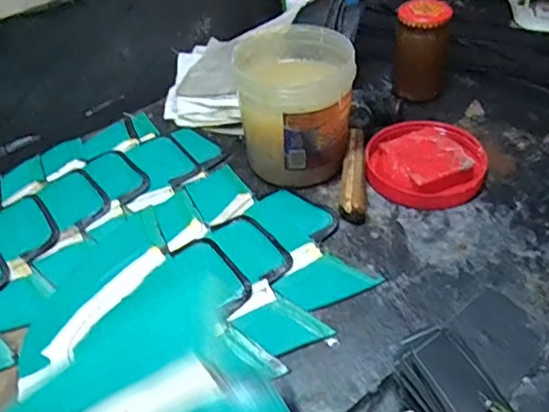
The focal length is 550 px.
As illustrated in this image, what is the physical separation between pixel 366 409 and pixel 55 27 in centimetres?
53.0

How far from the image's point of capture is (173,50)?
0.748m

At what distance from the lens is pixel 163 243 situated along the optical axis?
51.4cm

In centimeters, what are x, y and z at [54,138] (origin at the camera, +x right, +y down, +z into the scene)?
(-27.6, -8.5, 68.6)

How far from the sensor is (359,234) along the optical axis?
526 mm

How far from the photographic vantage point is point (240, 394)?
31.5 cm

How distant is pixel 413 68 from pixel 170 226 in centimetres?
34.1

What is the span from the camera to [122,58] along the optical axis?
27.76 inches

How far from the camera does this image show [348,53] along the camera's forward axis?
1.767 feet

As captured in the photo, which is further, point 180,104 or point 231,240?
point 180,104

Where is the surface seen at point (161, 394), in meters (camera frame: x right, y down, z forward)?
(-0.065, 0.109, 0.317)

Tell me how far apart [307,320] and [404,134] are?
0.837 feet

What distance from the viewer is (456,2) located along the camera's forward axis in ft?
2.789

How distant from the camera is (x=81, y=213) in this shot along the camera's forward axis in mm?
545

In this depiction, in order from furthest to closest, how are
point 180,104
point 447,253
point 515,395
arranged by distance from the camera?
point 180,104, point 447,253, point 515,395

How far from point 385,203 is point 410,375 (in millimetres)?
214

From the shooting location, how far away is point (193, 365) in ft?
1.065

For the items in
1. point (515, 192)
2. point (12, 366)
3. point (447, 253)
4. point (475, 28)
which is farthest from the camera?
point (475, 28)

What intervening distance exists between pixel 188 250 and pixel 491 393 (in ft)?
0.909

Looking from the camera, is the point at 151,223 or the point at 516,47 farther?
the point at 516,47

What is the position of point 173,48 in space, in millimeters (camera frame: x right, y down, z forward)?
(-138, -215, 746)

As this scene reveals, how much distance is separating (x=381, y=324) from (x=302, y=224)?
13.1 cm

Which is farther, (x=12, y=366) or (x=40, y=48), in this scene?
(x=40, y=48)
